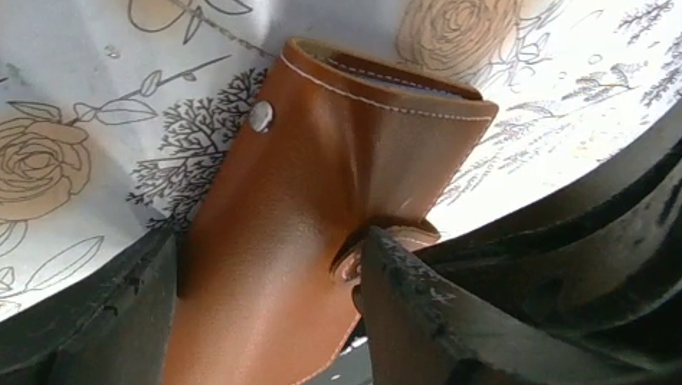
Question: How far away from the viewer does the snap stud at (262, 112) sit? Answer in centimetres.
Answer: approx. 12.7cm

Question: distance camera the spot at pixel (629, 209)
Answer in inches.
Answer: approx. 4.1in

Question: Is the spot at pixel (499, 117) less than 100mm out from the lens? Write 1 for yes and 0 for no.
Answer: 0

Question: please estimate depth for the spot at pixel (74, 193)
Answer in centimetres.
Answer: approx. 12.2cm

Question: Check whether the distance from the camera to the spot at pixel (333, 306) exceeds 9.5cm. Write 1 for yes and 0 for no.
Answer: 1

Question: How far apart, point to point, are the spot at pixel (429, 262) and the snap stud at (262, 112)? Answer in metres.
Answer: approx. 0.052m

